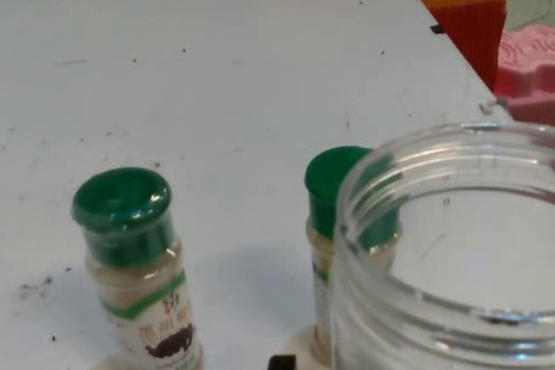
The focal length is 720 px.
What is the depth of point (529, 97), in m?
0.969
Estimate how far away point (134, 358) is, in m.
0.306
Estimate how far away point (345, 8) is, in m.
0.626
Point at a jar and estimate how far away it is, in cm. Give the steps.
Location: (135, 267)
Opposite edges: (99, 295), (184, 274)
Size in the image = √((184 - 99)² + (295 - 274)²) = 88 px
Physical size ≈ 3.3 cm
Depth = focal length · physical size / size in the image = 720 · 3.3 / 88 = 27.0 cm
